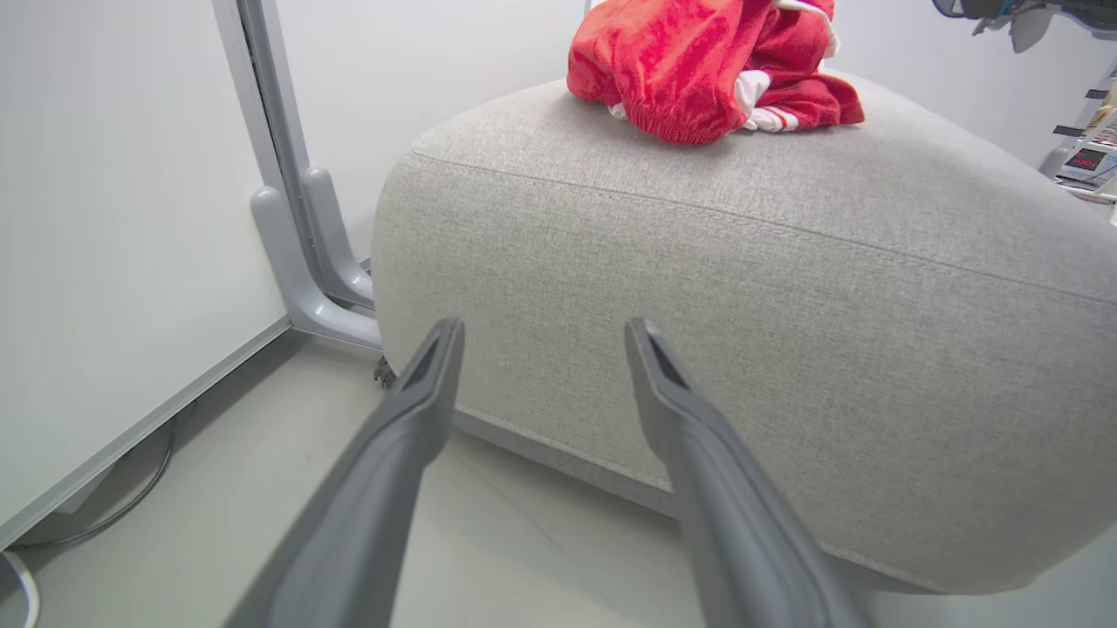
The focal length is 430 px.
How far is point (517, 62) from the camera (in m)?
0.965
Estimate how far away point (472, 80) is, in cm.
81.7
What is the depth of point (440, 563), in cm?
39.3
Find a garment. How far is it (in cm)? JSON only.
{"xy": [695, 66], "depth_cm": 25.1}
